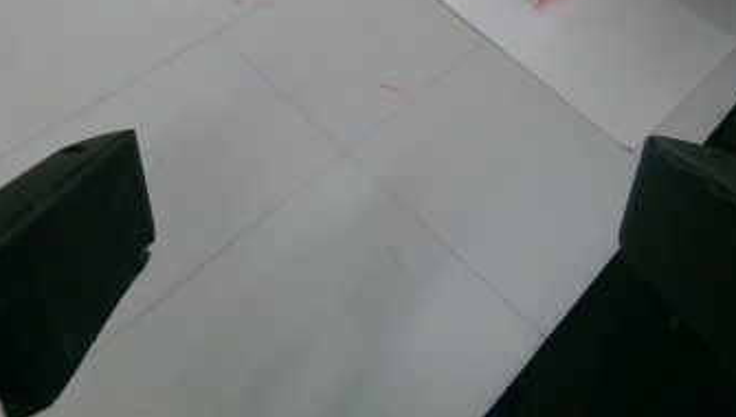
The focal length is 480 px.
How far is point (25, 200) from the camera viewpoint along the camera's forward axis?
2.41 inches

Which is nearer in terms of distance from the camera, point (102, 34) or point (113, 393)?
point (113, 393)

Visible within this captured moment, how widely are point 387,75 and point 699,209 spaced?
0.556 feet

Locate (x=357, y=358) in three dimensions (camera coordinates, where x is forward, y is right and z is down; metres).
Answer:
(0.170, -0.004, 0.053)

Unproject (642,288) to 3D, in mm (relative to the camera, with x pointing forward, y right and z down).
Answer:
(212, 120, 35)

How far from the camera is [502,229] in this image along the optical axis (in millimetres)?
197

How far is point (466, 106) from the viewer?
222mm

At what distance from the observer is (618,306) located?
21.6 cm

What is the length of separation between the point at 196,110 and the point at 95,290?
0.15 meters

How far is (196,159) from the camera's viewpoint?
0.20m

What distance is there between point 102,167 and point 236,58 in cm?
16.4

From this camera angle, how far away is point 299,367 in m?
0.17

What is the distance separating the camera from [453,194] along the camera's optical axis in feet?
0.66

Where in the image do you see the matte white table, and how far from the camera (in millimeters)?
(216, 150), 199 millimeters

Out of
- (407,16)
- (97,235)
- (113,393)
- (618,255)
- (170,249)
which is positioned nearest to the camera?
(97,235)

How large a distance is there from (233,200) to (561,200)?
0.450ft

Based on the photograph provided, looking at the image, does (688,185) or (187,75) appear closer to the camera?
(688,185)

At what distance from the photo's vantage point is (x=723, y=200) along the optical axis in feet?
0.23
